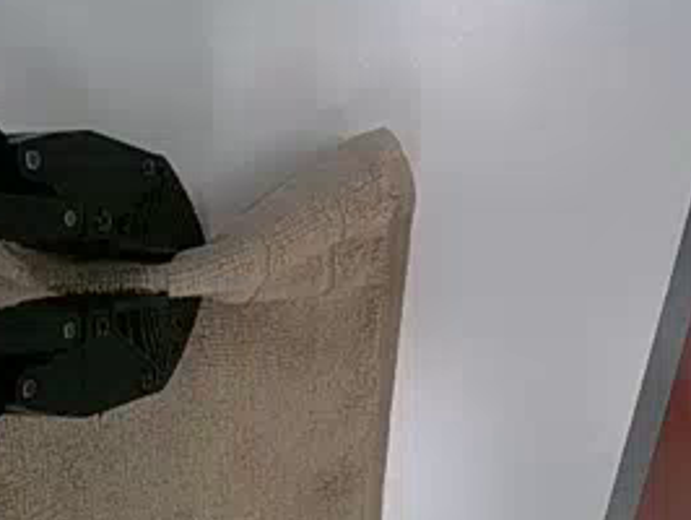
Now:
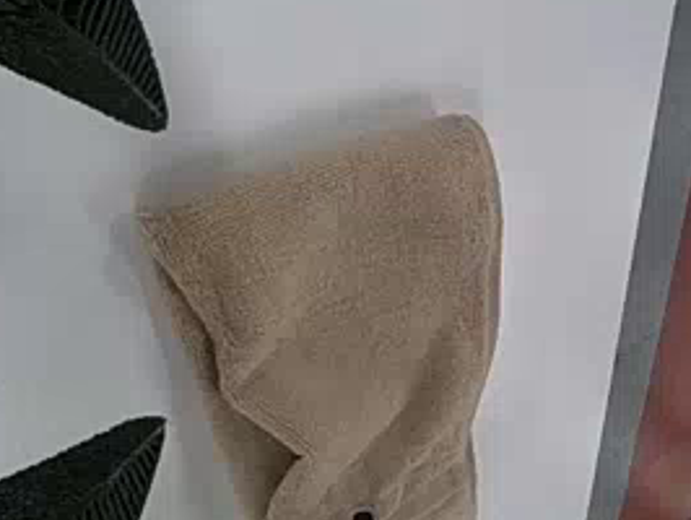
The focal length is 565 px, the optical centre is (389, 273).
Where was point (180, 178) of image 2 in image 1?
out of view
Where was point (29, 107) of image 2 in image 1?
out of view
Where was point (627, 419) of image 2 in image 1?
out of view
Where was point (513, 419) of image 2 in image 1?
out of view
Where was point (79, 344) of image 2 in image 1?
out of view
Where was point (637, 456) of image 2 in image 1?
out of view
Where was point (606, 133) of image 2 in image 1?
out of view
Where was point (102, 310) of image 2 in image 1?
out of view
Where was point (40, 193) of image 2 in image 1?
out of view
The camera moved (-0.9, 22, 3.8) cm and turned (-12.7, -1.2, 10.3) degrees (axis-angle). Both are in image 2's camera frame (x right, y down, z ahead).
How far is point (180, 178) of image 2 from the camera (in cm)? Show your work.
Match in image 1: out of view, so can't triangulate
Estimated depth: about 24.6 cm
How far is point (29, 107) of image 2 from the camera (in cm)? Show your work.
Match in image 1: out of view, so can't triangulate
Estimated depth: about 20.6 cm
